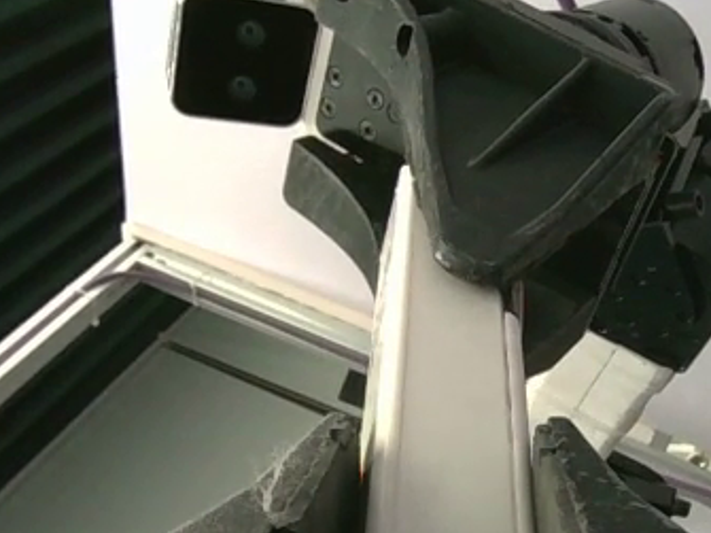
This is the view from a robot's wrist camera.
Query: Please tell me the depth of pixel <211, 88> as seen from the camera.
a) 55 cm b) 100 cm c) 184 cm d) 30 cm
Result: d
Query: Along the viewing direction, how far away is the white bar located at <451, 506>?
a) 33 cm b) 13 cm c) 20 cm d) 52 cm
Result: b
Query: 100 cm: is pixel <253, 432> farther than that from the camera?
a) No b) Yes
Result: b
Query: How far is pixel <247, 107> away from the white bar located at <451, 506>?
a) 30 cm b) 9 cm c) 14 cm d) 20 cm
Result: d
